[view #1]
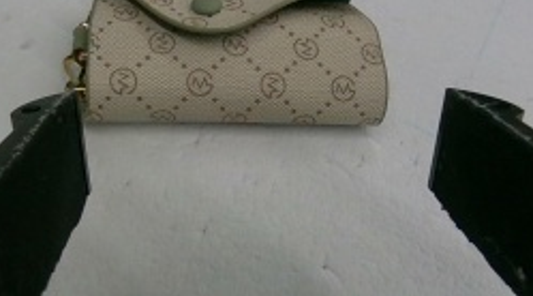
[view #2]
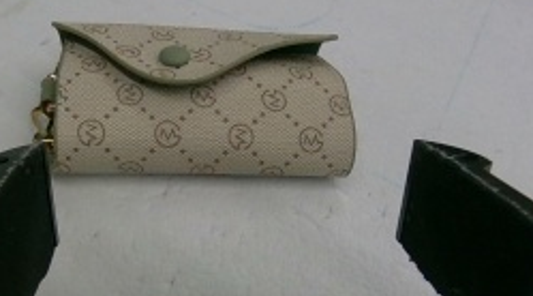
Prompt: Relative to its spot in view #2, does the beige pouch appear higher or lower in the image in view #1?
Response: higher

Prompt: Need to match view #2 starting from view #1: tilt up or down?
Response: up

